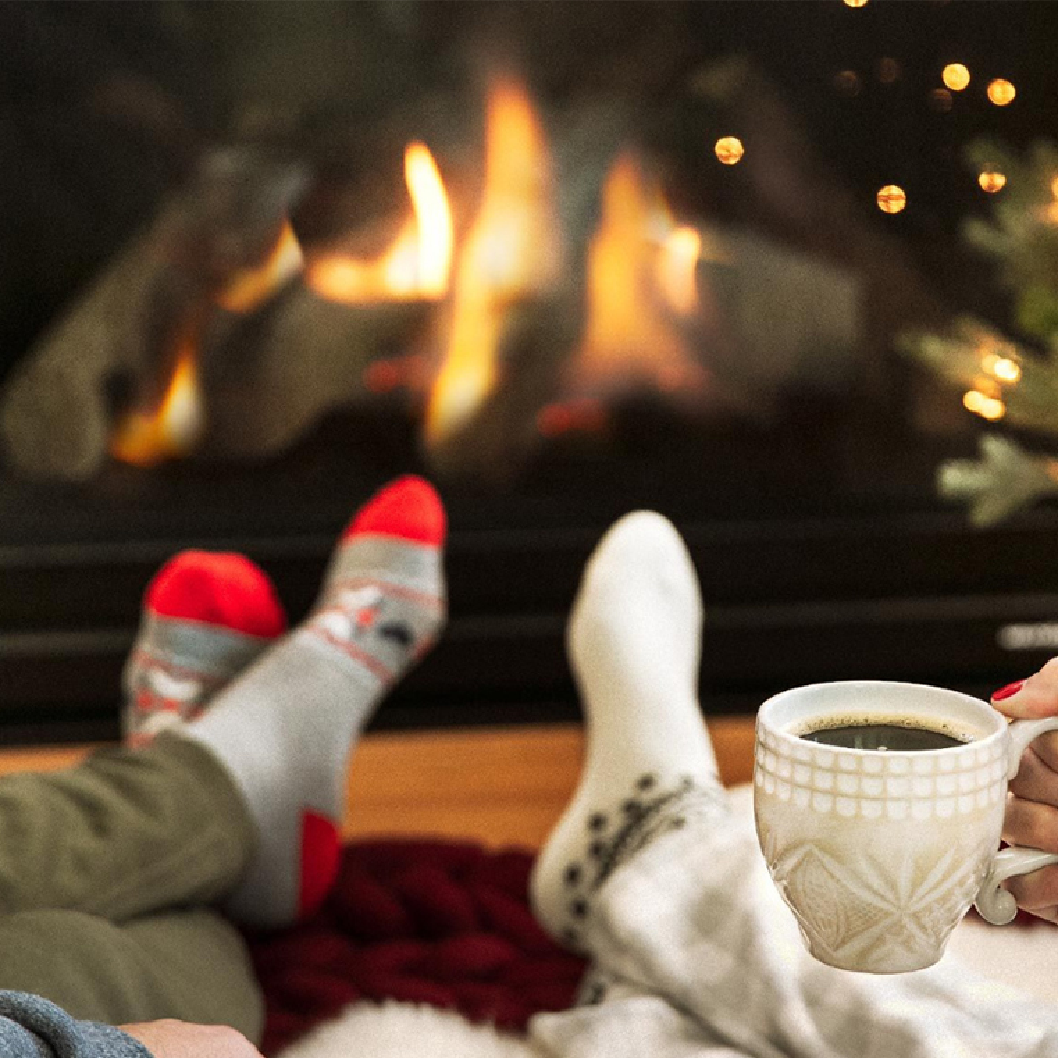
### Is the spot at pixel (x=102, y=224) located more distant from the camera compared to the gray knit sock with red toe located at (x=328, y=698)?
Yes

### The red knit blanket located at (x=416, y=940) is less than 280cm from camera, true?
Yes

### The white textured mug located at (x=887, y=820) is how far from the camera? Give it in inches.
35.2in

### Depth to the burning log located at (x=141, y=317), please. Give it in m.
1.777m

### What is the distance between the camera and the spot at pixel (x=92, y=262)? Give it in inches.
69.0in

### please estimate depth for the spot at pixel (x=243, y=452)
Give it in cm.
180.9cm

